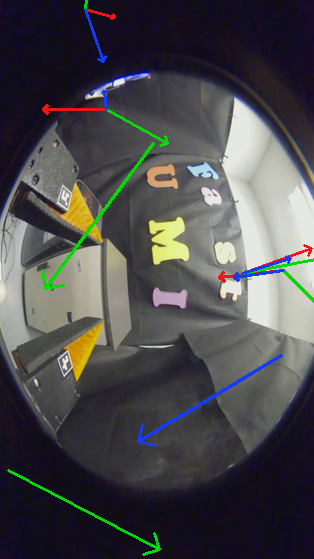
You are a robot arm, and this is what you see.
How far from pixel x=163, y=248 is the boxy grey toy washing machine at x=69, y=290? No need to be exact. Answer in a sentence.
The 3D distance between the boxy grey toy washing machine at x=69, y=290 and pixel x=163, y=248 comes to 0.82 meters.
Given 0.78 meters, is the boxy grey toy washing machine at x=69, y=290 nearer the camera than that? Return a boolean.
true
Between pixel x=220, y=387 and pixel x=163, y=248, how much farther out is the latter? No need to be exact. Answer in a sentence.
The depth of pixel x=163, y=248 minus the depth of pixel x=220, y=387 comes out to 0.71 meters.
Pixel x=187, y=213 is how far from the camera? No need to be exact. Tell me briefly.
The picture puts pixel x=187, y=213 at a depth of 1.05 meters.
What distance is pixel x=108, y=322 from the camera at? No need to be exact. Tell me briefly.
Pixel x=108, y=322 lies at roughly 0.41 meters from the camera.
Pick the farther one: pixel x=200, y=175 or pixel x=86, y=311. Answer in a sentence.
Of the two, pixel x=200, y=175 and pixel x=86, y=311, the farther is pixel x=200, y=175.
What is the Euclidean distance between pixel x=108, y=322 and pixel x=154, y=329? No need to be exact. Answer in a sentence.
In the real scene, pixel x=108, y=322 and pixel x=154, y=329 are separated by 0.65 meters, point to point.
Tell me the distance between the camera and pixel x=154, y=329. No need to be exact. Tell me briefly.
Measured from the camera, pixel x=154, y=329 is 1.01 meters away.
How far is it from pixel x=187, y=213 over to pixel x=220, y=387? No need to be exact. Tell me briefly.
The distance from pixel x=187, y=213 to pixel x=220, y=387 is 1.19 meters.
